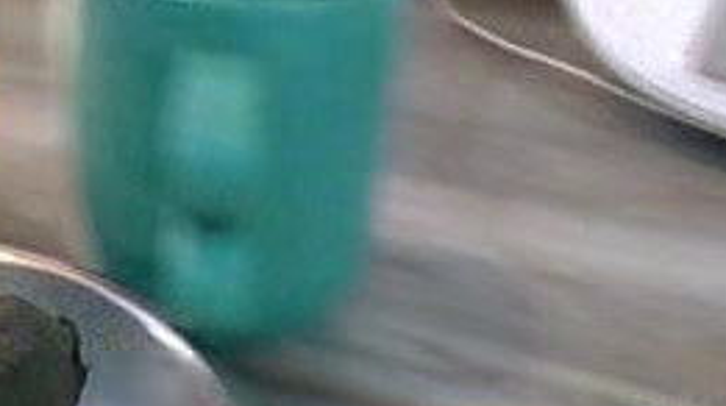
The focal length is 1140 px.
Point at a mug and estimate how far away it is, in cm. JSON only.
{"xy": [229, 115], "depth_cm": 22.4}
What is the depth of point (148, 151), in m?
0.240
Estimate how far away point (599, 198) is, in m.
0.396
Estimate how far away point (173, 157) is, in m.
0.231
